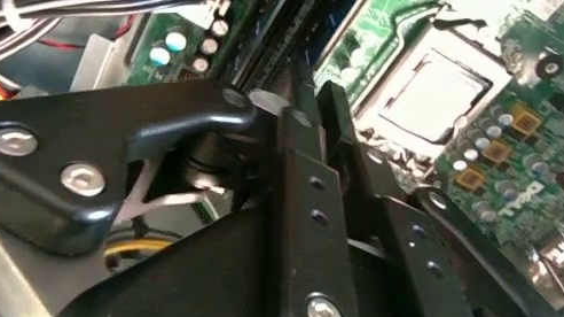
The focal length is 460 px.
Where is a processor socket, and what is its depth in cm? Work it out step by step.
Position in the image: (446, 79)
Opposite edges: (384, 140), (478, 44)
Span in pixels = sqrt((478 - 384)^2 + (140 - 44)^2) = 134 px
Actual span ≈ 5.6 cm
Distance = focal length * actual span / span in pixels = 460 * 5.6 / 134 = 19.2 cm
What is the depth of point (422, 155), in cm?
21.3
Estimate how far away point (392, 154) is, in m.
0.213
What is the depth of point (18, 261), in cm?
6.7
